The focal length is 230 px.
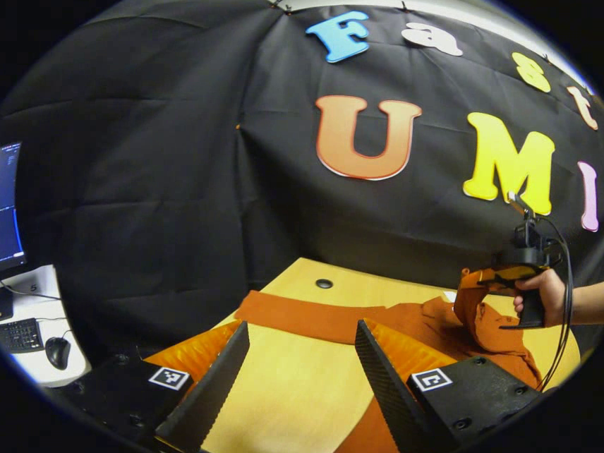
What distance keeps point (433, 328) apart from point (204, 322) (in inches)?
28.93

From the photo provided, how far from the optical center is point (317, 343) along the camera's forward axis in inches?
14.67

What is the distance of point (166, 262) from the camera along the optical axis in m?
0.607

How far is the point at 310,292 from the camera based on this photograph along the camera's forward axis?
1.861 feet

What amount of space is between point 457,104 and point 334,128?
387 mm

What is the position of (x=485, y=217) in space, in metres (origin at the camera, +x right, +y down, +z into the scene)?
(0.496, -0.030, 0.465)

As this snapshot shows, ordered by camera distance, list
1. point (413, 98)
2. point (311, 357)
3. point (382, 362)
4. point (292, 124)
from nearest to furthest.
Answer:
1. point (382, 362)
2. point (311, 357)
3. point (413, 98)
4. point (292, 124)

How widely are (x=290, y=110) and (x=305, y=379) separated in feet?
2.574

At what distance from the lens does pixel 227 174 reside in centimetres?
72.3

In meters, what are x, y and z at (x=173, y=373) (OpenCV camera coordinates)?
(-0.052, 0.066, 0.061)

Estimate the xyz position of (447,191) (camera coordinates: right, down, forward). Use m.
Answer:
(0.381, -0.106, 0.498)

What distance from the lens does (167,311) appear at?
609 millimetres

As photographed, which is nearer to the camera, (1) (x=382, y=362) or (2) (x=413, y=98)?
(1) (x=382, y=362)

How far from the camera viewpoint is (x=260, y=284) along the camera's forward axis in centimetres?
82.2

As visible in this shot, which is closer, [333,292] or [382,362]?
[382,362]

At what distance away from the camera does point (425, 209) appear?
53.6 cm

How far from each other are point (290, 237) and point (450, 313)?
57.7 cm

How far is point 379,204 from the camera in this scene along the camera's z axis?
58.7 centimetres

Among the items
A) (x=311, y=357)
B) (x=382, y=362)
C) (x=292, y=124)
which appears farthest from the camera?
(x=292, y=124)

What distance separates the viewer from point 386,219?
1.931 ft

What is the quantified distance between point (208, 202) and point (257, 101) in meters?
0.440

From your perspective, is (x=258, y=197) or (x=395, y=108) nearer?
(x=395, y=108)

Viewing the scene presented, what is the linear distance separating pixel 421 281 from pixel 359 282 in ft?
0.683
